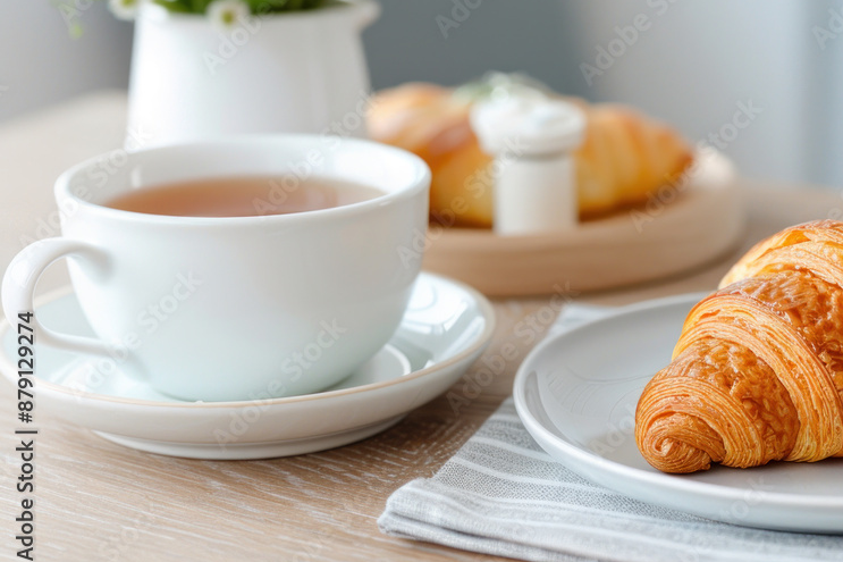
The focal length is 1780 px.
In camera coordinates, the white ceramic vase has a depth of 770 millimetres.
